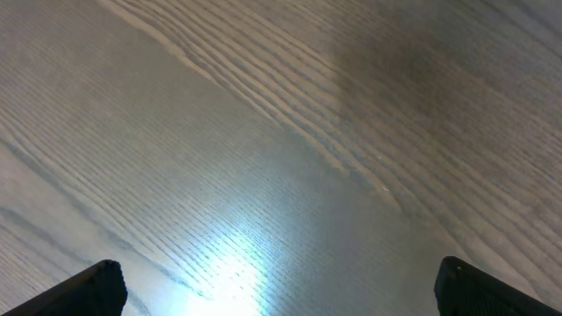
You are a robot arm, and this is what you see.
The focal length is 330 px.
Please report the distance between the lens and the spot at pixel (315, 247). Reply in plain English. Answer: 0.323m.
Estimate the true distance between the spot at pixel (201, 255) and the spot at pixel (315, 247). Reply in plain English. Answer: About 0.117m apart.
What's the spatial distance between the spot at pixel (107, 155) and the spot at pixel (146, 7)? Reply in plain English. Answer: Close to 0.161m.
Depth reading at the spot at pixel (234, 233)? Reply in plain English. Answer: That's 0.331m.
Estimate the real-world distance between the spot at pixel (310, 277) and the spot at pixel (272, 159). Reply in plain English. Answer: Around 0.121m, point to point.
